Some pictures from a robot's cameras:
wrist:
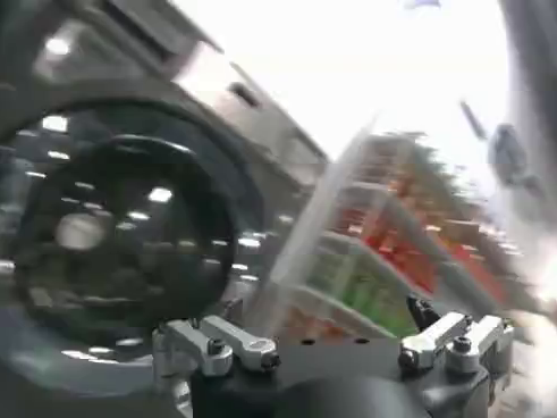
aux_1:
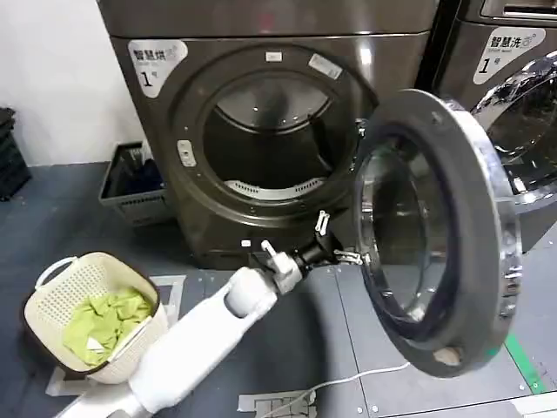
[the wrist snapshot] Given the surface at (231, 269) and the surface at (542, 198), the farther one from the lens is the surface at (542, 198).
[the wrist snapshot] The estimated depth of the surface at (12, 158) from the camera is 0.67 m.
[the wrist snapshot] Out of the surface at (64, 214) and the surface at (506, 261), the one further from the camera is the surface at (506, 261).
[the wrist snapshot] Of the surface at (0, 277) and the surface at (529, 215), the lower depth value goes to the surface at (0, 277).
